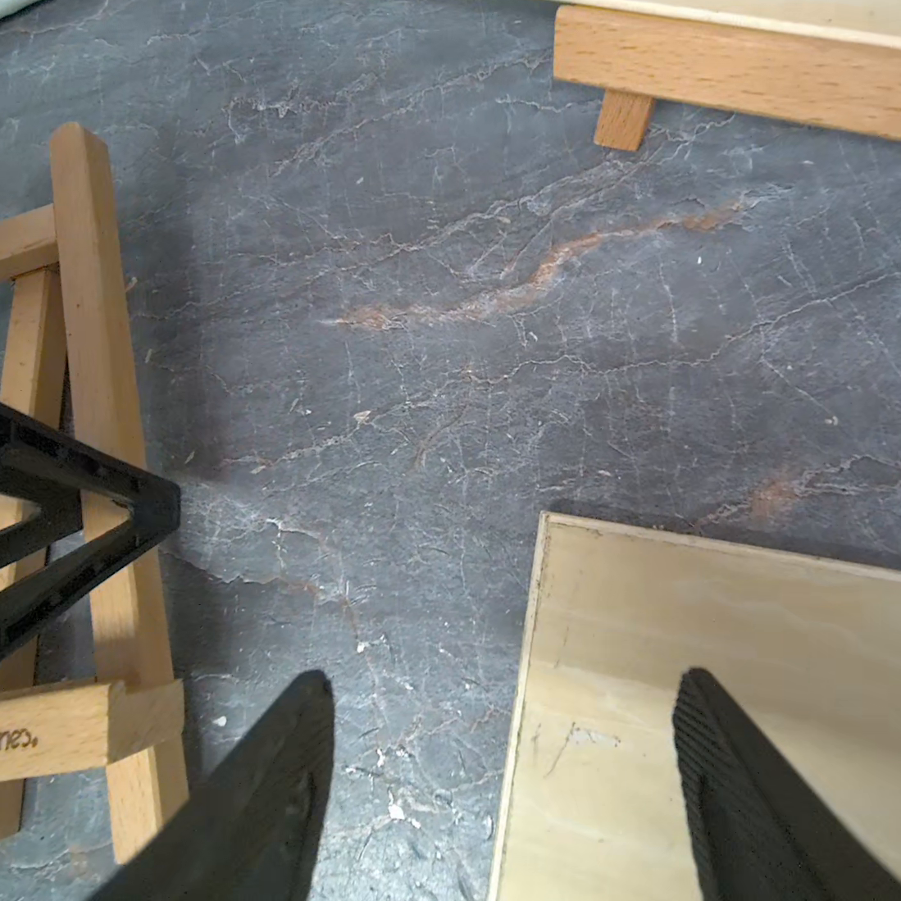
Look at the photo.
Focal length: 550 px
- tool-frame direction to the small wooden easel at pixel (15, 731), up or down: down
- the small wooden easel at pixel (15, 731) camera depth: 16.7 cm
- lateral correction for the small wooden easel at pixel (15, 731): left
